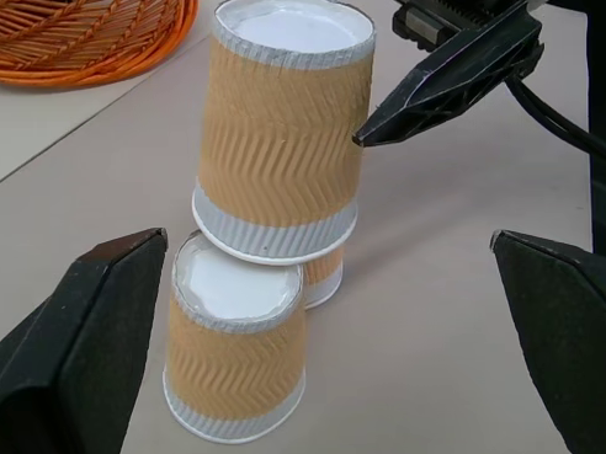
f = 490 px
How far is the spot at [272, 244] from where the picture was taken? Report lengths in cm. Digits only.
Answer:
17.8
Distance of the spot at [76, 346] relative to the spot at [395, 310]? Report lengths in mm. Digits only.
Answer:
232
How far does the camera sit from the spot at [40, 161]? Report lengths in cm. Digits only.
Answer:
33.3
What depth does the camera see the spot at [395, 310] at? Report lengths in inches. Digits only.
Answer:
10.9
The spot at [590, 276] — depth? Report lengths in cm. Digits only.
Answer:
7.3
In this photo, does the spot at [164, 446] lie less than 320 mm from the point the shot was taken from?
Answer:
yes
